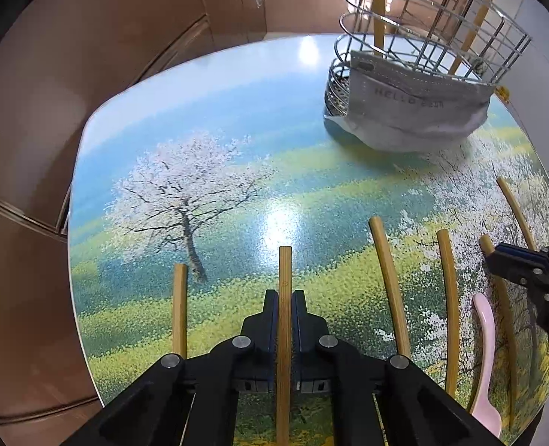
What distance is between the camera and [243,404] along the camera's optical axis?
10.6cm

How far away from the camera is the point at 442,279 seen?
122mm

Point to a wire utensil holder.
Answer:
(429,29)

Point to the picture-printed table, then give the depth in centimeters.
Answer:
[204, 130], 17.0 centimeters

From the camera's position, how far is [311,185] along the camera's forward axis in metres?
0.15

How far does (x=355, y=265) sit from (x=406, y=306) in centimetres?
4.3

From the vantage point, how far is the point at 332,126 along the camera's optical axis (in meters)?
0.17

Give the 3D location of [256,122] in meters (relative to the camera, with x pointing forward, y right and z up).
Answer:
(0.169, -0.015, 0.079)

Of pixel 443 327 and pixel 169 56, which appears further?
pixel 169 56

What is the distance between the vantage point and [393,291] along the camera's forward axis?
12.0 centimetres

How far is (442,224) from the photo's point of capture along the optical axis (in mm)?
135

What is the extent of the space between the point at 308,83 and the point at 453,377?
10.58 inches

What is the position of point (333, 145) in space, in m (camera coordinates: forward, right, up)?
(0.159, 0.042, 0.057)

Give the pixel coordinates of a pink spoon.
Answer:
(485, 355)

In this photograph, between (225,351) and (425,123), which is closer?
(225,351)

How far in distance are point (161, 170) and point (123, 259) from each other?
2.86 inches

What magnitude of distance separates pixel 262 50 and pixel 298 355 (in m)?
0.28

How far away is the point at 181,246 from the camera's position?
0.14 metres

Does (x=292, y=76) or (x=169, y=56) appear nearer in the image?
(x=292, y=76)

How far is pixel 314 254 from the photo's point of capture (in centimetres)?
13.4

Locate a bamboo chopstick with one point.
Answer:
(285,264)
